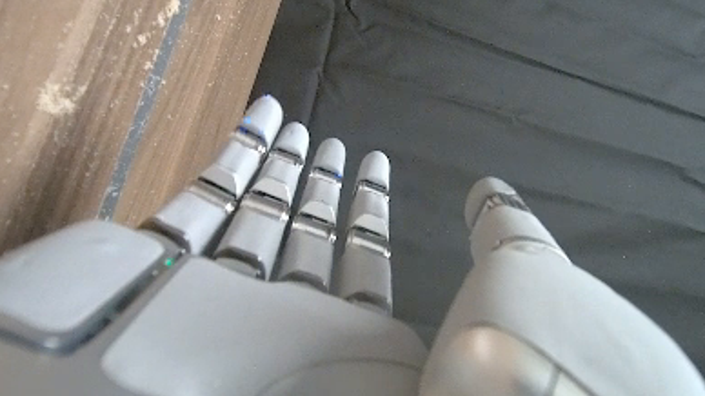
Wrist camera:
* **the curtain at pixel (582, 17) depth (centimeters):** 61.3
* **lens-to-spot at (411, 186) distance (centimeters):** 55.9
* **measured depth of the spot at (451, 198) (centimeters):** 56.6
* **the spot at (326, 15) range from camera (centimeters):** 56.1
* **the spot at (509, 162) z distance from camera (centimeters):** 58.1
